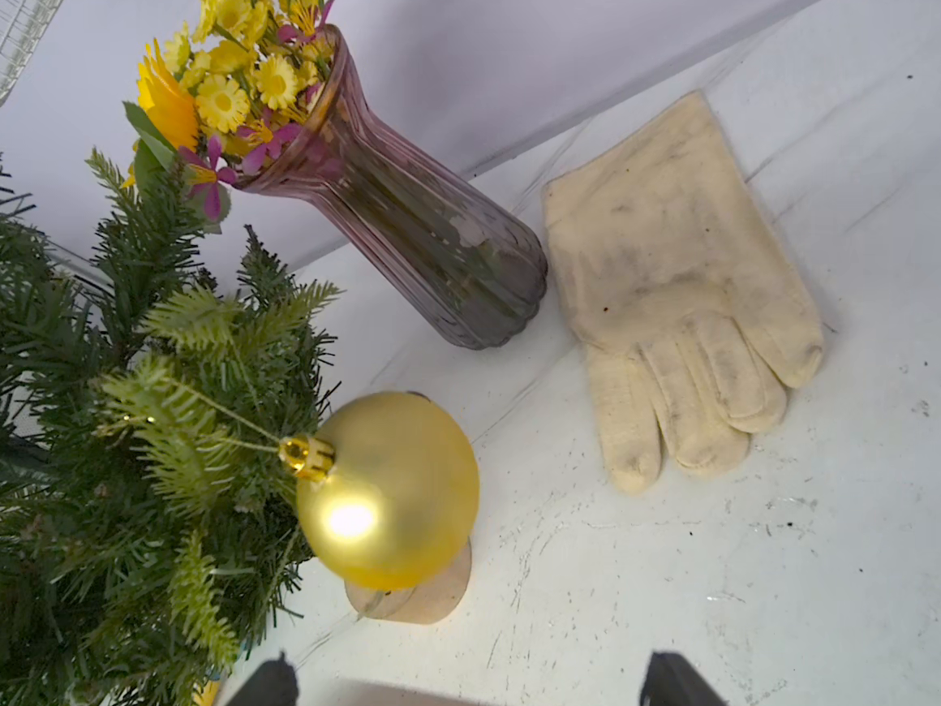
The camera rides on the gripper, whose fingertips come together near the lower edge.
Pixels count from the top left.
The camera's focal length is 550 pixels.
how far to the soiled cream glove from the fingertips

28.5 cm

